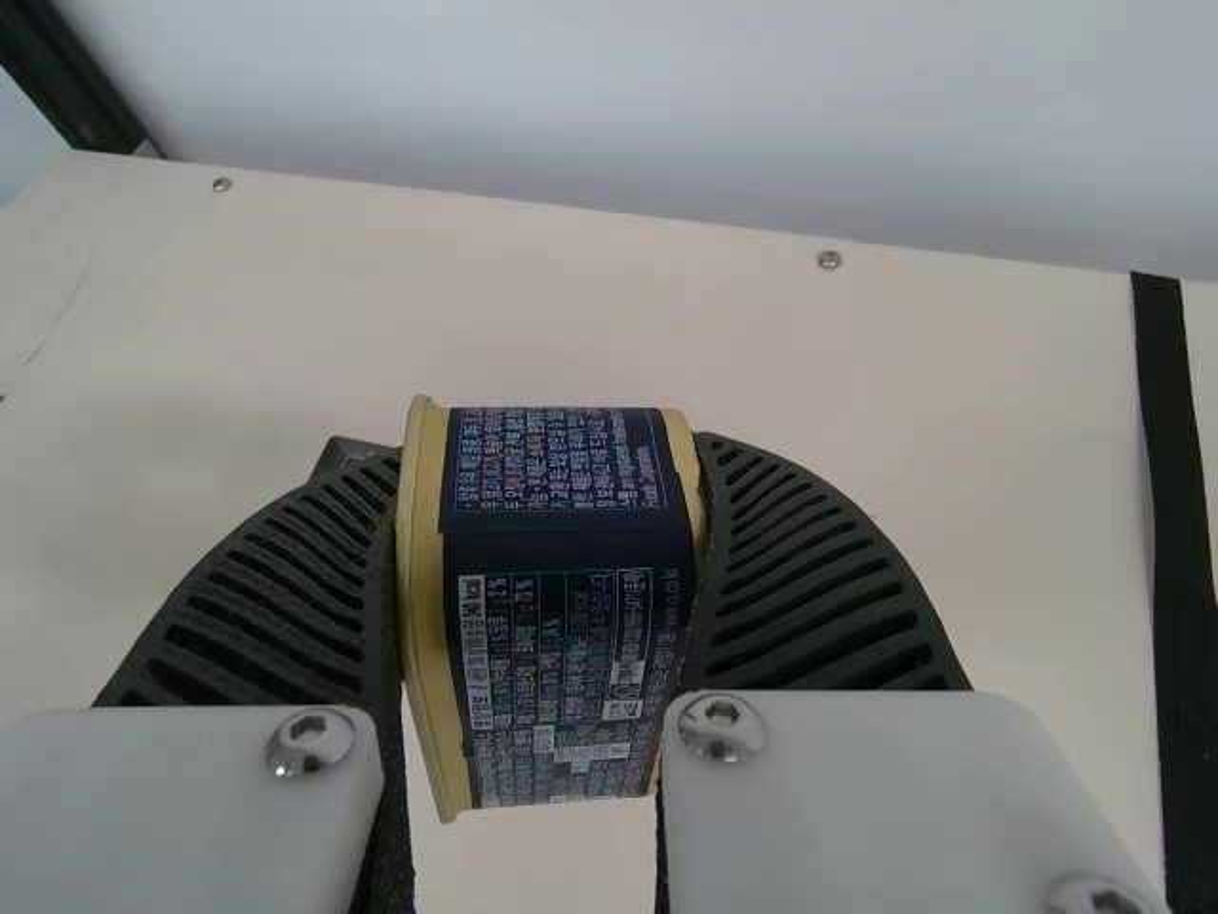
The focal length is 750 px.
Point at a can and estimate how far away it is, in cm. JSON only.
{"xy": [552, 522], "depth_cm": 10.4}
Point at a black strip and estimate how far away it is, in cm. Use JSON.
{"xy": [1186, 614], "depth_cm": 32.5}
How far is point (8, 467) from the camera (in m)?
0.450
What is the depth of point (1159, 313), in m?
0.403
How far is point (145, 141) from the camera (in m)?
0.626
